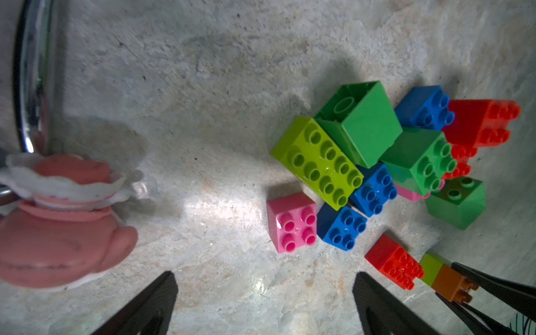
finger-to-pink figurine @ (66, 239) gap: 8.8cm
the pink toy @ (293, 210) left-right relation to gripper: right
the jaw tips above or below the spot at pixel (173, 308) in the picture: above
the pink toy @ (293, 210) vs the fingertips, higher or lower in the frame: higher
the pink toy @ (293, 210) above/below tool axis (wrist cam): up 0.9cm
